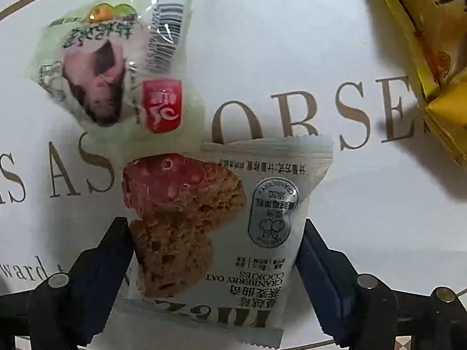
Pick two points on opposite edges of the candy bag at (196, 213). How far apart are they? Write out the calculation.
Physical span: about 7.4 cm
Edge pixels: (123, 192), (300, 243)
Apparent span = sqrt((300 - 123)^2 + (243 - 192)^2) = 184 px
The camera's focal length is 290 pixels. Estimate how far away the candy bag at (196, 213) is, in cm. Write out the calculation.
Depth = focal length * physical span / apparent span = 290 * 7.4 / 184 = 11.7 cm
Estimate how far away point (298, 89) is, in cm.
12.0
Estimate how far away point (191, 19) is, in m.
0.118
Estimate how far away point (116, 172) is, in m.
0.135
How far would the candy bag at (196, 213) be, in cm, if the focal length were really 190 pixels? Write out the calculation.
Depth = focal length * physical span / apparent span = 190 * 7.4 / 184 = 7.6 cm
